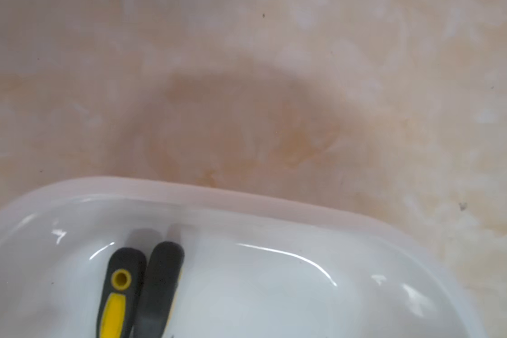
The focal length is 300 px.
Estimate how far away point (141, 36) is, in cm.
15.8
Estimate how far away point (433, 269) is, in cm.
8.9
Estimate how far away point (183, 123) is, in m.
0.156
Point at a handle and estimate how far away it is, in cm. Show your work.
Position in the image: (123, 281)
Opposite edges: (97, 323), (130, 330)
Size in the image = sqrt((130 - 97)^2 + (330 - 323)^2) = 34 px
True size ≈ 1.5 cm
Depth = focal length * true size / size in the image = 300 * 1.5 / 34 = 13.2 cm
